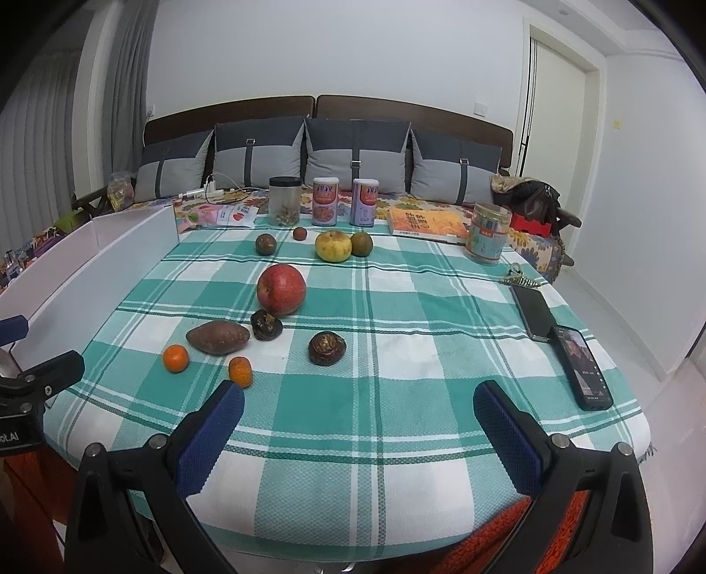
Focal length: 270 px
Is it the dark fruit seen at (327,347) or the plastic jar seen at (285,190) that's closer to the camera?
The dark fruit
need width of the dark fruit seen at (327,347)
Roughly 0.042 m
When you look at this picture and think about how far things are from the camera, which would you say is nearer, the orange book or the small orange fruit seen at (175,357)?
The small orange fruit
